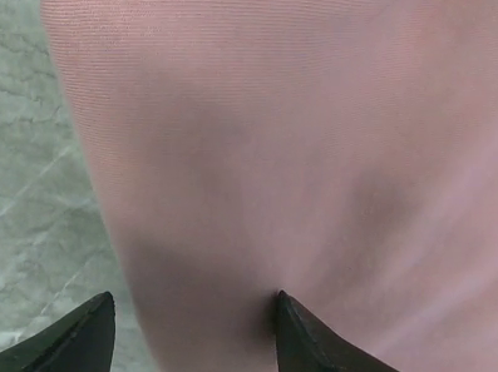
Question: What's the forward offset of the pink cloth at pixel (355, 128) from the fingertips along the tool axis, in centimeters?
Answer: Roughly 3.5 centimeters.

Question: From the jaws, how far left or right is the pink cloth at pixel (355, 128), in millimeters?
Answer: Close to 47 millimeters right.

